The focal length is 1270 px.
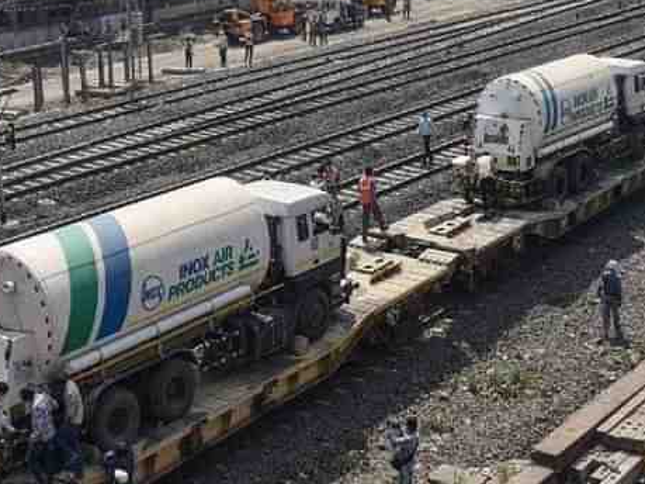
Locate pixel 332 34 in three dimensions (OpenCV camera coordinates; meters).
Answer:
(0.43, -9.07, 55.37)

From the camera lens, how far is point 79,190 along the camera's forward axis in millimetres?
28324

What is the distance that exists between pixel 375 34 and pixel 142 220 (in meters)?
39.9

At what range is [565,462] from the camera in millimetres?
15422

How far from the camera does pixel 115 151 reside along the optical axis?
31.4m

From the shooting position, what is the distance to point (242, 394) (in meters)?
16.6

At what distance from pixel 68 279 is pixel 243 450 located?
3710 mm

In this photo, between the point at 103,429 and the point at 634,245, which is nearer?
the point at 103,429

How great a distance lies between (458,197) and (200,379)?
10.4 metres

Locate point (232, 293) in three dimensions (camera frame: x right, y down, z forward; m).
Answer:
(-1.17, 0.67, 16.52)

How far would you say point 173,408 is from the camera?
1571cm

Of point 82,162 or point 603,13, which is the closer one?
point 82,162

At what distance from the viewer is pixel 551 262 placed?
934 inches

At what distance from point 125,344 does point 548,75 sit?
41.7 feet

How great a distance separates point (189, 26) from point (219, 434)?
46999 mm

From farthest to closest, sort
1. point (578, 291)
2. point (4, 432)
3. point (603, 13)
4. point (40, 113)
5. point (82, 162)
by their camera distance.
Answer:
1. point (603, 13)
2. point (40, 113)
3. point (82, 162)
4. point (578, 291)
5. point (4, 432)

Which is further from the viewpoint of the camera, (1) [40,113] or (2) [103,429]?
(1) [40,113]

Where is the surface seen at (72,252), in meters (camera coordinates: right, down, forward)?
(-2.85, 0.12, 14.48)

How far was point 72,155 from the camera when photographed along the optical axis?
3153 cm

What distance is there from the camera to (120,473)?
13643mm

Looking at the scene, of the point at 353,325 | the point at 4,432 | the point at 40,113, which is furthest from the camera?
the point at 40,113

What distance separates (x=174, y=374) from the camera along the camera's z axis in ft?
51.3

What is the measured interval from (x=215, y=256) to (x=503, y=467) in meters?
4.46
